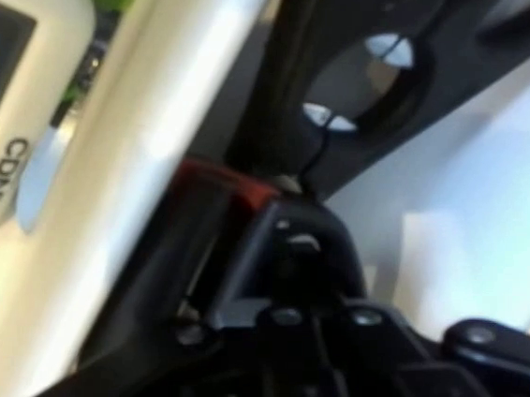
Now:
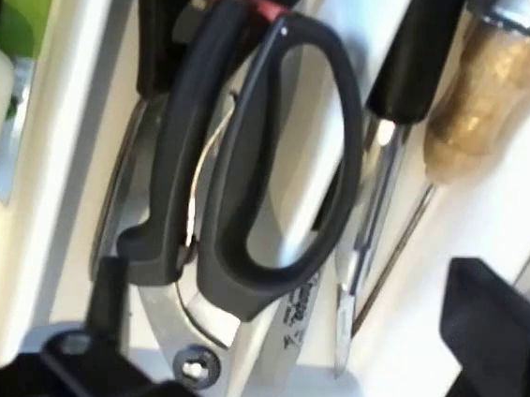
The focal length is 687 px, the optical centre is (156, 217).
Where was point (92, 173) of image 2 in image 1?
hidden
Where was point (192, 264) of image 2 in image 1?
hidden
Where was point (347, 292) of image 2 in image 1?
out of view
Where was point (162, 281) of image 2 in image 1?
out of view
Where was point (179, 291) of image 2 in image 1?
out of view
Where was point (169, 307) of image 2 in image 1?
out of view
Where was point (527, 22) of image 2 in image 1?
out of view
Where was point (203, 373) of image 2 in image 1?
out of view
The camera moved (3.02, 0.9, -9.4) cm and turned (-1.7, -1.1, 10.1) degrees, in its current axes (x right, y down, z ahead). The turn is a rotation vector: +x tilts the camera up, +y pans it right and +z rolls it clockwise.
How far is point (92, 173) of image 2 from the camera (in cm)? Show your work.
In image 1: hidden, so can't triangulate
Estimated depth ≈ 27.1 cm
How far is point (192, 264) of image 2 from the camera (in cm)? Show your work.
In image 1: hidden, so can't triangulate
Estimated depth ≈ 25.5 cm
